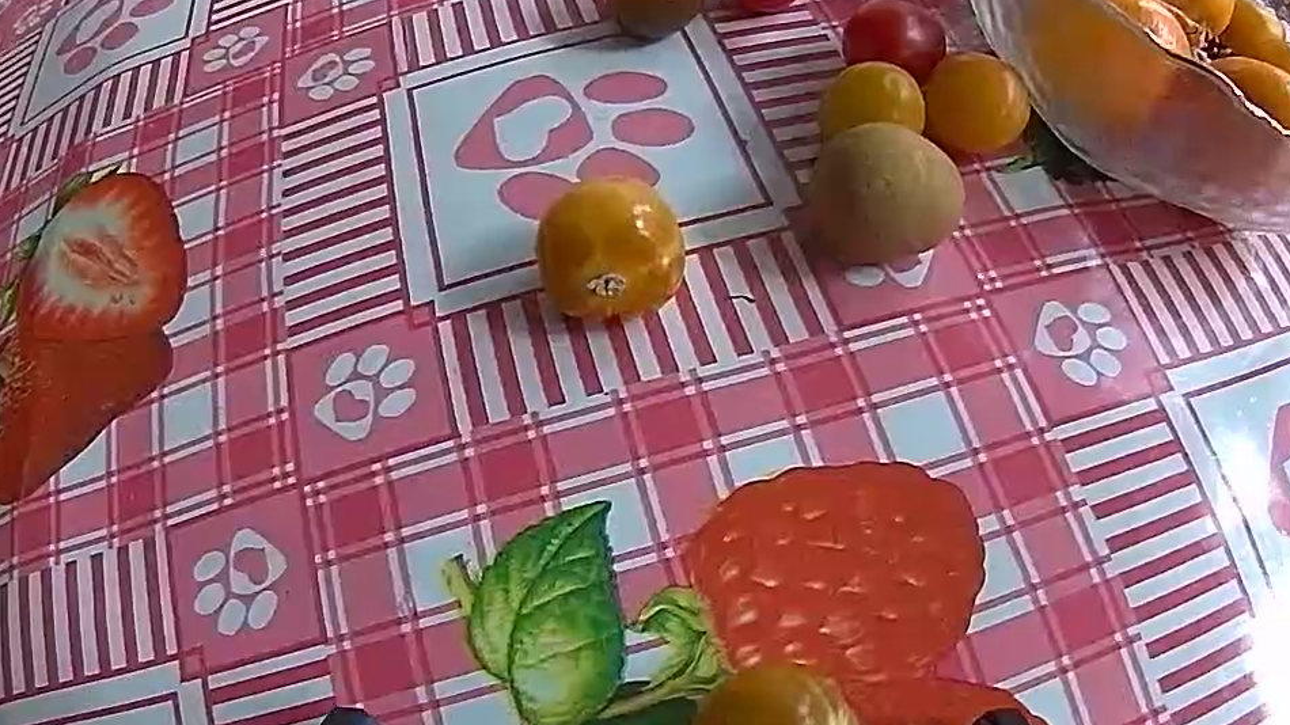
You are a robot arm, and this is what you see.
Question: How wide do my fingers need to spread to hold the small orange tomato at <611, 239> (centimetres)?
Answer: About 2.4 cm

Question: Looking at this photo, what's the depth of the round brown fruit at <883, 190> (centimetres)?
Answer: About 12.9 cm

Question: What depth does the camera see the small orange tomato at <611, 239> at (centimetres)?
Answer: About 12.6 cm

Question: what's the real distance the round brown fruit at <883, 190> to the small orange tomato at <611, 239>
Give it in centimetres.
Answer: About 4.5 cm

